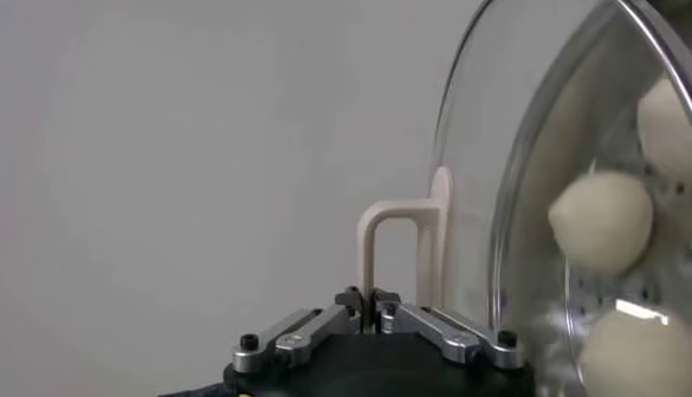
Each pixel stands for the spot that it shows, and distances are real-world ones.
<question>what is distance between point x=271, y=220 and point x=415, y=88
A rough figure will do.</question>
<answer>266 mm</answer>
<question>Please report the distance between the lens and point x=317, y=188. A rough figure will do.</question>
<answer>538 mm</answer>
<question>Please determine how far apart point x=47, y=273 and point x=267, y=215 are. A rough figure will do.</question>
<answer>350 mm</answer>
<question>how far point x=180, y=242 from point x=317, y=188
A rough figure will do.</question>
<answer>216 mm</answer>
